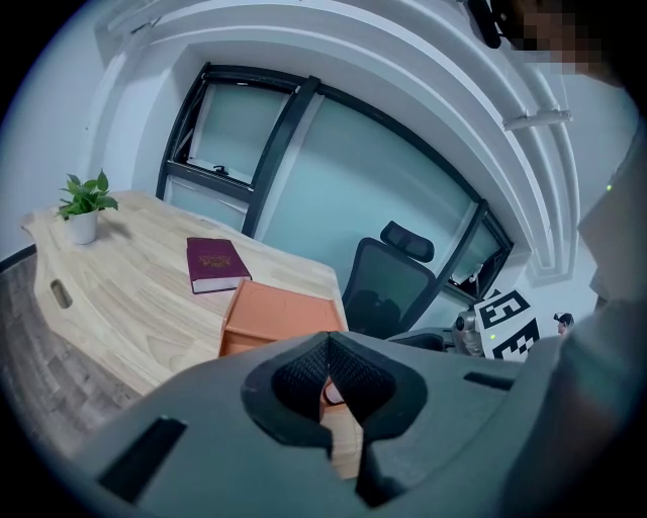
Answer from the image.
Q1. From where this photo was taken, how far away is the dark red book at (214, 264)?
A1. About 0.365 m

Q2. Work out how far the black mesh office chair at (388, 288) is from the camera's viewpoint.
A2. About 0.841 m

